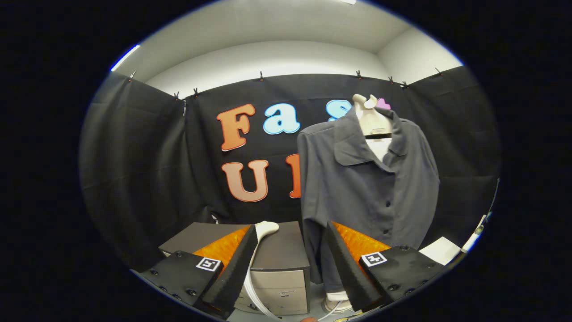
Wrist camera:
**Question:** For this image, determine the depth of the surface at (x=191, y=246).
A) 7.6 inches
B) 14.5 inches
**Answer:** B

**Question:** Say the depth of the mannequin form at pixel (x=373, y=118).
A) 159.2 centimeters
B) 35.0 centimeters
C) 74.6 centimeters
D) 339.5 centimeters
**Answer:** B

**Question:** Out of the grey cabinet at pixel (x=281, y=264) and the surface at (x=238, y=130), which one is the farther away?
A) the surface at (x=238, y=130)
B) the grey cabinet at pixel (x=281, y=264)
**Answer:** A

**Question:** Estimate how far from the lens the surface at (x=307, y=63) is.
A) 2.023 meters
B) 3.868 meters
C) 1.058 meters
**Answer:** C

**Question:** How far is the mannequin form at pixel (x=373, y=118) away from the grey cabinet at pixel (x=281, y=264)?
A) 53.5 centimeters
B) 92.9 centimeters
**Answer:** A

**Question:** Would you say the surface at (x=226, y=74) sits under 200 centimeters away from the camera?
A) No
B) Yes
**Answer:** B

